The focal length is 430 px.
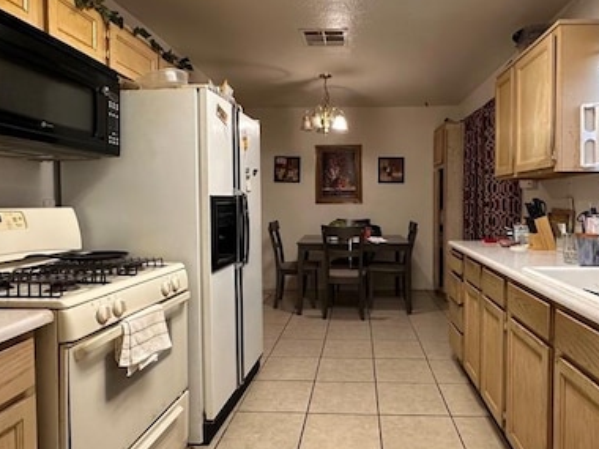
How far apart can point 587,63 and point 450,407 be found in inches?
78.5

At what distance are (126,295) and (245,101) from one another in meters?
4.23

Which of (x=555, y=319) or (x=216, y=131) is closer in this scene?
(x=555, y=319)

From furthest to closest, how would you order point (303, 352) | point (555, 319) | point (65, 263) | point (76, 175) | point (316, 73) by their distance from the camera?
point (316, 73)
point (303, 352)
point (76, 175)
point (65, 263)
point (555, 319)

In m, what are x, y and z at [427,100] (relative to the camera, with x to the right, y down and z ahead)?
(1.63, -1.57, 5.14)

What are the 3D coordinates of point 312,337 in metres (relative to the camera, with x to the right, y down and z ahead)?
(0.14, 0.97, 3.73)

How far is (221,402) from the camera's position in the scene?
89.1 inches

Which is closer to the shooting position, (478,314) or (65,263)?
(65,263)

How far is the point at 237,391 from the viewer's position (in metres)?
2.55

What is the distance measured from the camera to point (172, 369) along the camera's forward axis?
6.33 feet

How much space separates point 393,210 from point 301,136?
157 centimetres

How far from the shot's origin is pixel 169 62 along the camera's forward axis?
9.24 feet

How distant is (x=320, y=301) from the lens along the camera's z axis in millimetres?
5021

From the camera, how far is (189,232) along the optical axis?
2.09m

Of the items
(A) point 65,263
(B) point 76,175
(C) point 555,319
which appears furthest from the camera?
(B) point 76,175

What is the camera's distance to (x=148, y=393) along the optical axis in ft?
5.67

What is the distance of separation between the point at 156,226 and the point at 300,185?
12.2 ft

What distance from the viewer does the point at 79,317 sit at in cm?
131

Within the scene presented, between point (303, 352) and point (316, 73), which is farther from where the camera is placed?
point (316, 73)

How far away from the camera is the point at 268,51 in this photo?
3522 millimetres

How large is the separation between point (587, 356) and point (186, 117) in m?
1.85

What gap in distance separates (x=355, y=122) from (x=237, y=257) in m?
3.63

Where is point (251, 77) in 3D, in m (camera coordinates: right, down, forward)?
(-0.46, -1.50, 4.35)
